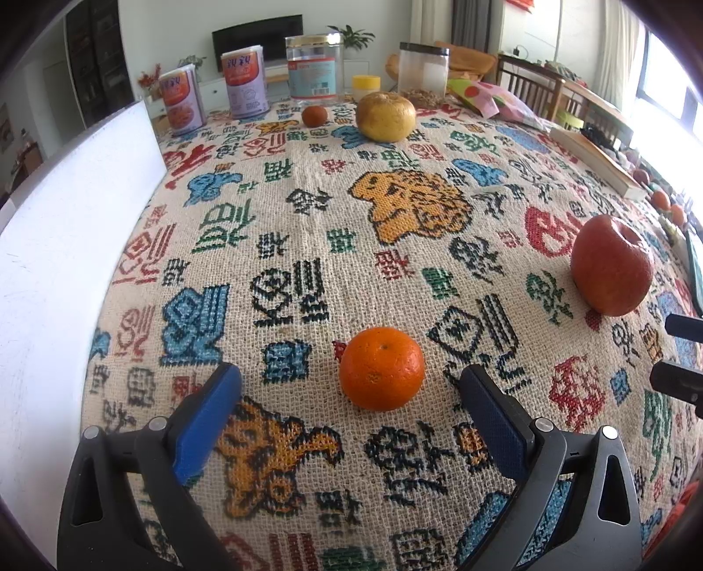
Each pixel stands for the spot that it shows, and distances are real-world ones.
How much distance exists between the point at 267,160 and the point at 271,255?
0.446 ft

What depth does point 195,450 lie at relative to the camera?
6.4 centimetres

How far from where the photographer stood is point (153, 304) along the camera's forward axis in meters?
0.138

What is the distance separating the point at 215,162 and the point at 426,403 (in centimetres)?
29.7

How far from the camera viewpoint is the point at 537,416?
97 millimetres

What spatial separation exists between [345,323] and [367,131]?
21.7 cm

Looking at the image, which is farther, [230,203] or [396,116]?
[396,116]

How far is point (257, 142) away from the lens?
274 mm

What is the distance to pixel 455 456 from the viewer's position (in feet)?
0.297

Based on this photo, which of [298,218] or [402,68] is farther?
[402,68]

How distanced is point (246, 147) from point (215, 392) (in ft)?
0.920

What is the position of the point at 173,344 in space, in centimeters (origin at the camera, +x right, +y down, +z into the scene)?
(-9.4, 2.9, 12.3)

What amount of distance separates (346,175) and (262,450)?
20.6 cm

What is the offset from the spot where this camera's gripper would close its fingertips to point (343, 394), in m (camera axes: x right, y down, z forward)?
(-0.002, 0.009, -0.022)

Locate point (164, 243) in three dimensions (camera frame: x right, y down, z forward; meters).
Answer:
(-0.141, -0.036, 0.171)

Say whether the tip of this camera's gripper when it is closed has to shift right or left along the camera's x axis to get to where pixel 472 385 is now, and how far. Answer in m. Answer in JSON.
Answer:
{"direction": "right", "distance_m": 0.050}

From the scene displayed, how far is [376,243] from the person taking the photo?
16.4 centimetres

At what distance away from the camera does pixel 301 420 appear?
0.103 metres

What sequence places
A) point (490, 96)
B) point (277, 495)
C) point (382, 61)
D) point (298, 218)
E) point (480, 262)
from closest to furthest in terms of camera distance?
point (277, 495) < point (480, 262) < point (298, 218) < point (490, 96) < point (382, 61)

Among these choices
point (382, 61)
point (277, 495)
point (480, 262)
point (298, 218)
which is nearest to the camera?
point (277, 495)

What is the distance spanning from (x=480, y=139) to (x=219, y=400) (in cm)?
38.7

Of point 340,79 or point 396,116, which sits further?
point 340,79

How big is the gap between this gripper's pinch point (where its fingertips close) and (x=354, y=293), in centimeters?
3.5

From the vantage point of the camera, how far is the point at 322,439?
0.320 feet

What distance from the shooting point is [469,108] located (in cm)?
37.7

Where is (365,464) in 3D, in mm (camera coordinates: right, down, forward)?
(7, 68, 91)

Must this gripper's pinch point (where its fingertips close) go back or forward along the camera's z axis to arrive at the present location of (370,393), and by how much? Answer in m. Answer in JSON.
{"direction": "back", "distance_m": 0.039}
